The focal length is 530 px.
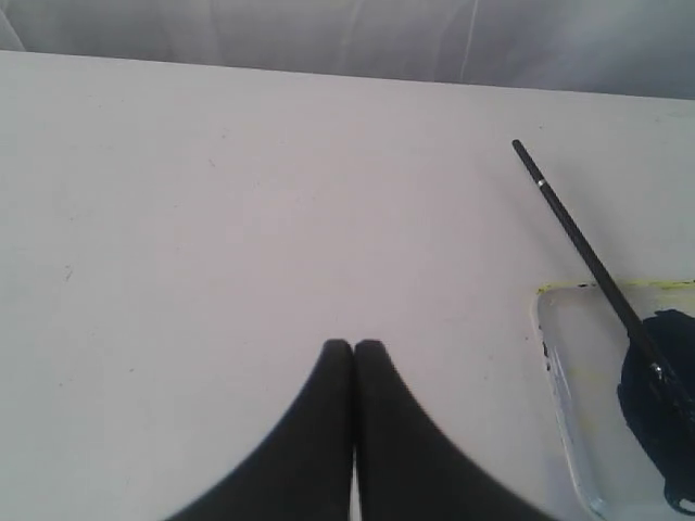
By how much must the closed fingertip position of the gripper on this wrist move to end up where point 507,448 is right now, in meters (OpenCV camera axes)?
(0.120, 0.128, 0.286)

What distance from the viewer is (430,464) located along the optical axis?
0.235 feet

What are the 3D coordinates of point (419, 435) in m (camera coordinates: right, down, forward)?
(0.011, 0.029, 0.079)

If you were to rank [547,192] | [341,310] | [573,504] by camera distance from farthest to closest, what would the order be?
[547,192], [341,310], [573,504]

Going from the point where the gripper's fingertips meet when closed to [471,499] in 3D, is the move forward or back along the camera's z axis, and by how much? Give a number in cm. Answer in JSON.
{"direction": "back", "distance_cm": 5.7}

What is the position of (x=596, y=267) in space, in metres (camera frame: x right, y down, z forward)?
(0.222, 0.028, 0.477)

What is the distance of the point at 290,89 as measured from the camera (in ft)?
2.148

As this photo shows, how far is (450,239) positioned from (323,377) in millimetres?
438

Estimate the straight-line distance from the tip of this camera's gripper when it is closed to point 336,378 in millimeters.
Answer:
24

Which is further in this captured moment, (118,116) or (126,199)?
(118,116)

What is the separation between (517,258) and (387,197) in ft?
0.466

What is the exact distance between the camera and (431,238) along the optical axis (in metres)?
0.522

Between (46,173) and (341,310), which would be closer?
(341,310)

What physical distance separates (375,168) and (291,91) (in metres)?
0.161

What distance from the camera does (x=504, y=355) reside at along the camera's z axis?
1.479ft

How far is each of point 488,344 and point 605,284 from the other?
11.7 centimetres

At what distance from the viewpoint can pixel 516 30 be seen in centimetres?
65.7

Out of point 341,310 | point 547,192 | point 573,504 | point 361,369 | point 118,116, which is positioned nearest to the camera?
point 361,369

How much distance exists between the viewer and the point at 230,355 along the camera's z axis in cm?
44.4

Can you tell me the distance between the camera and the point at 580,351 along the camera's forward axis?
17.83 inches

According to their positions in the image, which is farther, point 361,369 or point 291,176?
point 291,176

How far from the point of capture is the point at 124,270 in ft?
1.610

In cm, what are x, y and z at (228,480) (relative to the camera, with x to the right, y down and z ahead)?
(-1.5, 3.1, 6.8)

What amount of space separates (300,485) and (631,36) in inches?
29.10

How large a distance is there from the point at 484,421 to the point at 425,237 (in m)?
0.180

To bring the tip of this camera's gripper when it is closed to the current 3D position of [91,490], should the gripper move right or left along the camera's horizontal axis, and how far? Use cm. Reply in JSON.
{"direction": "left", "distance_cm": 18.2}

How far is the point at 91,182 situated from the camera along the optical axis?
0.553m
